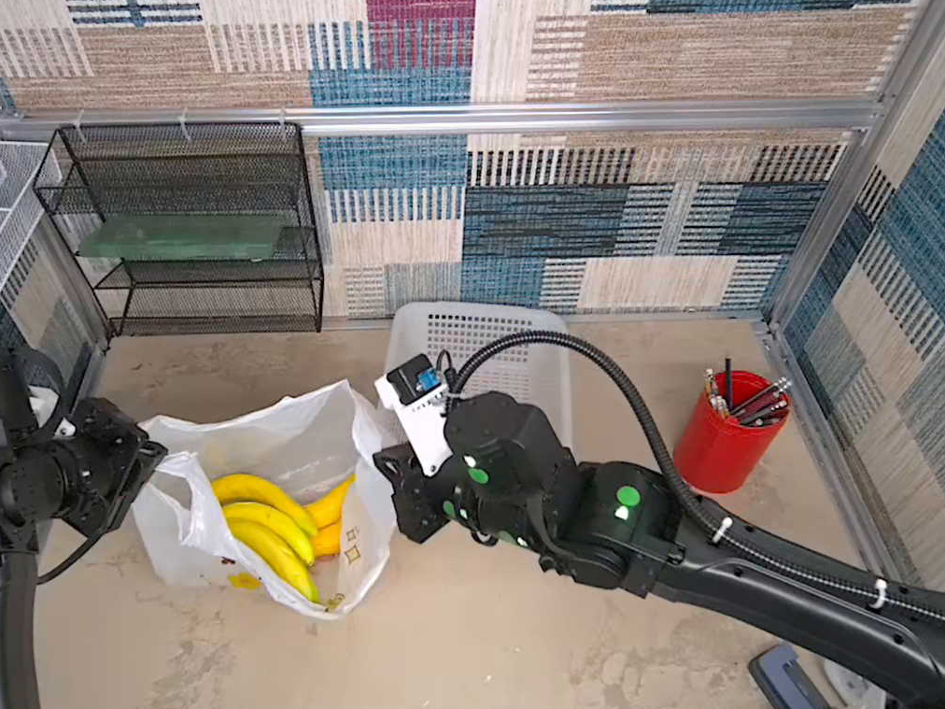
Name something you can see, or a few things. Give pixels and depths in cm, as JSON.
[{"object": "green board on shelf", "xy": [190, 238], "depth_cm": 96.3}, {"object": "black wire shelf rack", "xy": [187, 195], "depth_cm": 119.7}]
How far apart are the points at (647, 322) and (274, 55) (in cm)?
74.4
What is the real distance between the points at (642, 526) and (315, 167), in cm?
76.7
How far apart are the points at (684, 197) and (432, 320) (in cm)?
43.6
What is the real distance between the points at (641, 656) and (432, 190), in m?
0.71
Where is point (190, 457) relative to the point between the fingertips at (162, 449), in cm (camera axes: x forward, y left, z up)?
-0.3, -2.8, -0.7
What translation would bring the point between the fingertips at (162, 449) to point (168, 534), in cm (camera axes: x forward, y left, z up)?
2.3, 0.2, -8.5
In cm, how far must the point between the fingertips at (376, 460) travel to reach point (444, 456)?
10.2
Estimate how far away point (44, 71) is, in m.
0.91
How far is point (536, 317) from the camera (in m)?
1.10
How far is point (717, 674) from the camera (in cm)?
85.7
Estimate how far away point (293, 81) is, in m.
0.94
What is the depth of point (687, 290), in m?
1.24
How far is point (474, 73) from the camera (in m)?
0.93
